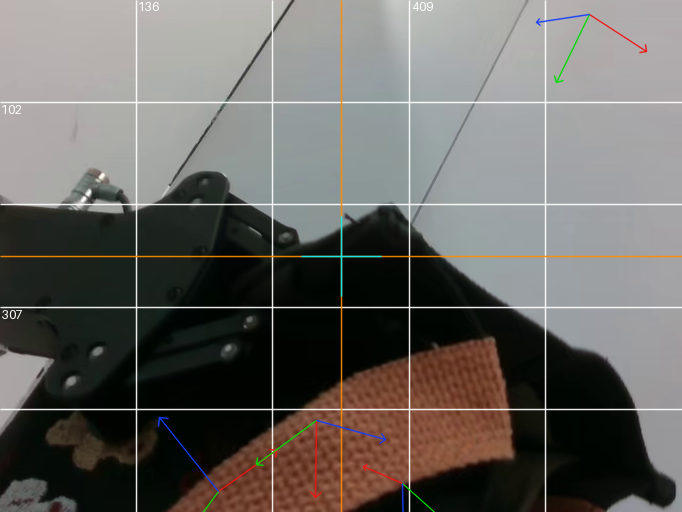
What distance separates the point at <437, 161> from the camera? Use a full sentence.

From the viewpoint of this photo, the point at <437, 161> is 778mm away.

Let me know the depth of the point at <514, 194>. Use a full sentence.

The estimated depth of the point at <514, 194> from the camera is 716mm.

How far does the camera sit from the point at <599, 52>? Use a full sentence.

By my estimate, the point at <599, 52> is 771mm from the camera.

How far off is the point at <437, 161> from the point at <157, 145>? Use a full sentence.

The vector from the point at <157, 145> to the point at <437, 161> has a length of 395mm.

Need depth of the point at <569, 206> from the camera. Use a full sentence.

The z-distance from the camera to the point at <569, 206> is 683mm.

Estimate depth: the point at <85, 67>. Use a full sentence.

The point at <85, 67> has a depth from the camera of 789mm.

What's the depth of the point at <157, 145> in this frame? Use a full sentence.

The point at <157, 145> appears at a camera distance of 901mm.

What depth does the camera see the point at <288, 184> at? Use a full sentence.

The camera is separated from the point at <288, 184> by 847mm.

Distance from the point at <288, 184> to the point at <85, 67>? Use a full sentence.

The point at <288, 184> lies at a distance from the point at <85, 67> of about 280mm.

